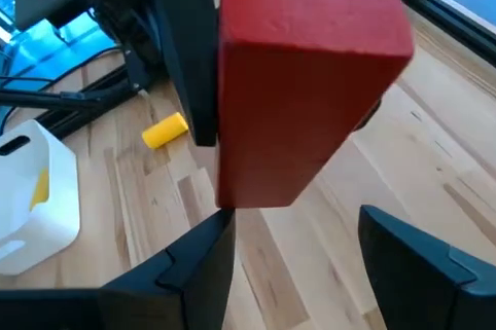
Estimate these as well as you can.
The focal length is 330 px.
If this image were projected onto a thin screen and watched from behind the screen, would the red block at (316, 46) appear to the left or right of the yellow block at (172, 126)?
Left.
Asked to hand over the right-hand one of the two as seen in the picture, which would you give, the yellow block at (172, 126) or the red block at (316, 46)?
The red block.
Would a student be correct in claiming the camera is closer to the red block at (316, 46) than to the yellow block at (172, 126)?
Yes.
